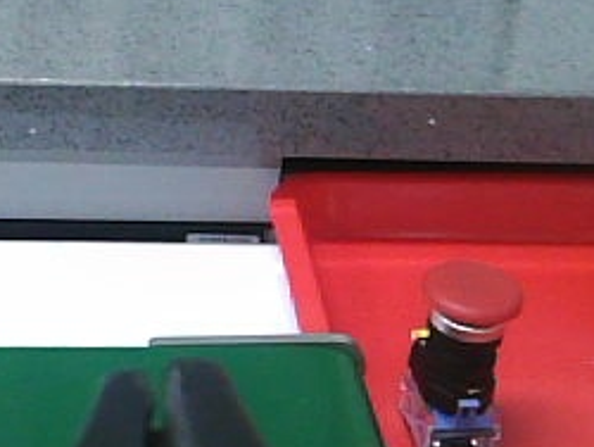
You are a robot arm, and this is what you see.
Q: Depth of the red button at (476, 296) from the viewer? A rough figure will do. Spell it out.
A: forty-five centimetres
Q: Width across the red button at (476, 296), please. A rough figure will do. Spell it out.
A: four centimetres
